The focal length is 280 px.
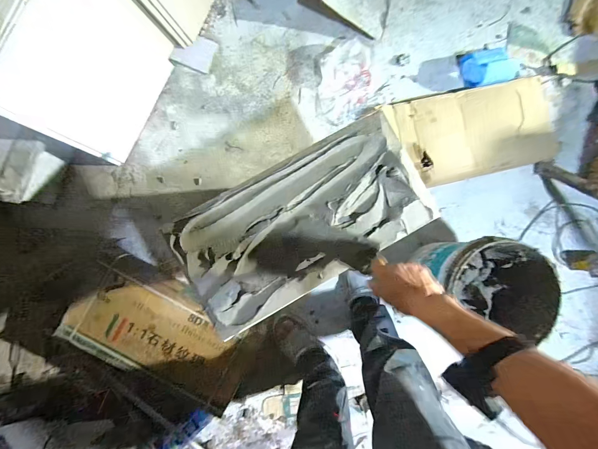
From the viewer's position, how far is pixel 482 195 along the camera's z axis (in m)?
1.11

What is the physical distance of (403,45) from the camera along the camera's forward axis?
104.1 cm

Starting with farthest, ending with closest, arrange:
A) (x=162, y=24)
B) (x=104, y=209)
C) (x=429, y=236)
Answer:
1. (x=429, y=236)
2. (x=104, y=209)
3. (x=162, y=24)

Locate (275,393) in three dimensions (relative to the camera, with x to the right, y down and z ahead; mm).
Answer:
(-89, 648, 1068)

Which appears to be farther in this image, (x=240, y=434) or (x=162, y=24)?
(x=240, y=434)

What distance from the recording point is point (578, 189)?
1049mm

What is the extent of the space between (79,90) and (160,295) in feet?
2.28

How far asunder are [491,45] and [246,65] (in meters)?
0.94

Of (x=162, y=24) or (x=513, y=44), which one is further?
(x=513, y=44)

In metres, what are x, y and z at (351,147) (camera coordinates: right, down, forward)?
(0.127, -0.184, 0.667)

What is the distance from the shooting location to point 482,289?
96.2 centimetres

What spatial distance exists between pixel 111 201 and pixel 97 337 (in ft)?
1.59

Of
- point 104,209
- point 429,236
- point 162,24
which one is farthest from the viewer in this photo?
point 429,236

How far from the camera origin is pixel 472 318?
383 mm

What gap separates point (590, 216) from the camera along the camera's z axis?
1.06 metres

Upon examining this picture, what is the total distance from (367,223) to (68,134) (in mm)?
954

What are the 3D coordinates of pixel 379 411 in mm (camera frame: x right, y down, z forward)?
(168, 387, 577)

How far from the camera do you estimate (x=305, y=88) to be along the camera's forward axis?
1.05 meters

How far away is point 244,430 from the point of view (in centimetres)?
106.4

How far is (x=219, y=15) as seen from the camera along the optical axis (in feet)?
3.42

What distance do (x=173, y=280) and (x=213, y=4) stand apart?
1.01m

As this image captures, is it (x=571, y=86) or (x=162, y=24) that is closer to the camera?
(x=162, y=24)

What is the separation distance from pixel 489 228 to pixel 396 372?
791 mm
